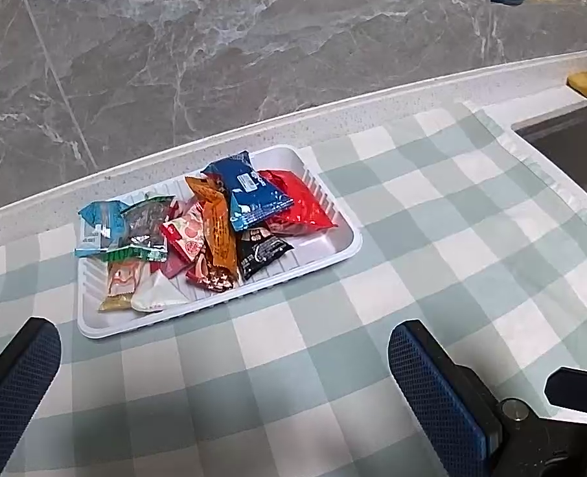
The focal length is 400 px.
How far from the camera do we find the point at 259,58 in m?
0.44

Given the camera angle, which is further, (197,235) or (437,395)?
(197,235)

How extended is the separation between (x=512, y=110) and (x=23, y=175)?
753mm

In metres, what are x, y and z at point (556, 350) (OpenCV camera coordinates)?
(0.248, 0.105, 0.305)

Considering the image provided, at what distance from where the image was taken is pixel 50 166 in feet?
1.39

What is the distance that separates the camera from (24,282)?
405 millimetres

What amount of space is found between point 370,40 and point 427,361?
48.3cm

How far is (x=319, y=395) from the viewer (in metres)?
0.31

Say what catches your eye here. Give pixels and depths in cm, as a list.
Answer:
- white tray (339, 256): 36.7 cm

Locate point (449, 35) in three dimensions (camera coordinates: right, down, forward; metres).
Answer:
(0.243, -0.289, 0.511)

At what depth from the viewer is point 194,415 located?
0.30 metres

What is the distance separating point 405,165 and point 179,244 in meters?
0.30

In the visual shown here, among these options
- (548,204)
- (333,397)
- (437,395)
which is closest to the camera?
(437,395)

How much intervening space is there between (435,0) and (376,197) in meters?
0.30

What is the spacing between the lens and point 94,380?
1.056 feet

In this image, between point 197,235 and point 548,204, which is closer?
point 197,235

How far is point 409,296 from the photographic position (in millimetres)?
367

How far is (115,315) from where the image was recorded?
36.1cm
